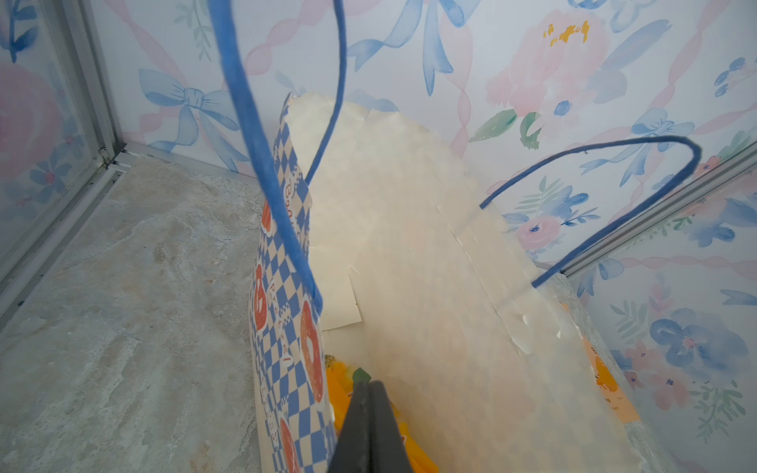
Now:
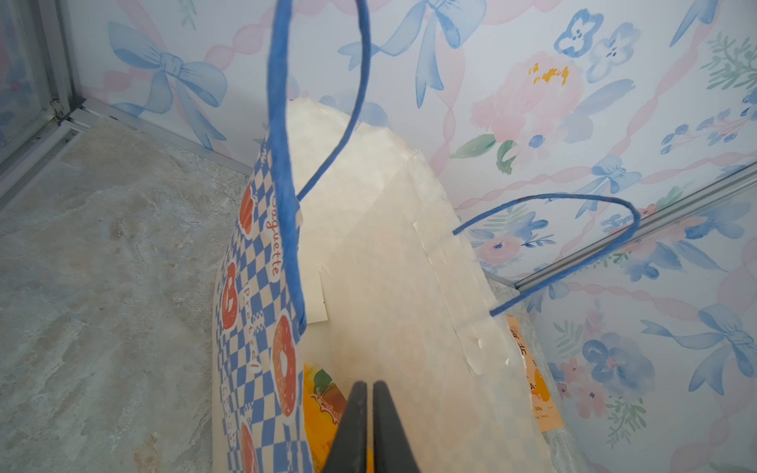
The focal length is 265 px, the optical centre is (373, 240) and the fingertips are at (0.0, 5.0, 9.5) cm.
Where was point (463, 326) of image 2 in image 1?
[503, 304]
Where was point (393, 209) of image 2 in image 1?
[414, 196]
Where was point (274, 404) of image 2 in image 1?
[308, 394]
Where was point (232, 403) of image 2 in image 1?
[271, 401]
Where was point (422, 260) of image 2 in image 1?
[450, 242]
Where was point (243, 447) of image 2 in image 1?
[284, 443]
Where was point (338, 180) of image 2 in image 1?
[355, 175]
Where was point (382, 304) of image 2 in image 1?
[415, 295]
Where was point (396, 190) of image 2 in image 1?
[415, 175]
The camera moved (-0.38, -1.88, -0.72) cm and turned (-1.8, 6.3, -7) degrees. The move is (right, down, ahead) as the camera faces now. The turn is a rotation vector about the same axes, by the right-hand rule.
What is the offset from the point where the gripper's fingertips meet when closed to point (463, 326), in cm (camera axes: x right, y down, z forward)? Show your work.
In image 1: (503, 304)
Lens distortion: small, but non-square pixels can throw off triangulation
Depth by eye ≈ 24.0 cm
Right of the camera ≈ 8.1 cm
Down from the camera ≈ 7.3 cm
From the fingertips = (right, down, depth) - fingertips = (8.1, 7.3, 24.0) - (0.0, 5.0, 9.5) = (8.1, 2.3, 14.5) cm
Between the fingers? no
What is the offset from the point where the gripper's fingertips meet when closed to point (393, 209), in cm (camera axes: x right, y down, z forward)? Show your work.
In image 1: (414, 196)
Lens distortion: small
Without the rotation = (414, 196) rotated by (1.8, -6.3, 7) degrees = (390, 192)
Shift in y = 192 - 209 = -17 px
Pixels from centre = 192 - 240 = -48 px
Depth = (focal length × move down - pixels from centre × move ahead) / shift = (265 × (-1.88) - (-48) × (-0.72)) / (-17) = (-498.2 - 34.56) / (-17) = -532.76 / (-17) = 31.3 cm
Right of the camera ≈ 2.3 cm
Down from the camera ≈ -3.4 cm
From the fingertips = (right, down, depth) - fingertips = (2.3, -3.4, 31.3) - (0.0, 5.0, 9.5) = (2.3, -8.4, 21.8) cm
Between the fingers? no
